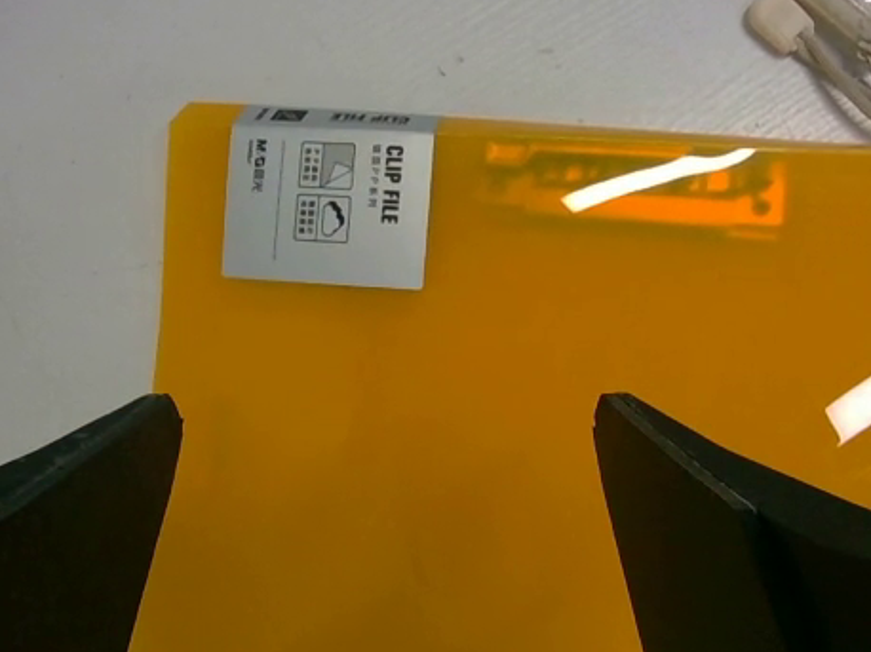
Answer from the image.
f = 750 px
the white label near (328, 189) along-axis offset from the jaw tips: 111mm
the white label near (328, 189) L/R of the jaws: left
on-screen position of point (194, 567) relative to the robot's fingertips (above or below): below
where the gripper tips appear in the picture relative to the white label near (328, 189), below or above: below
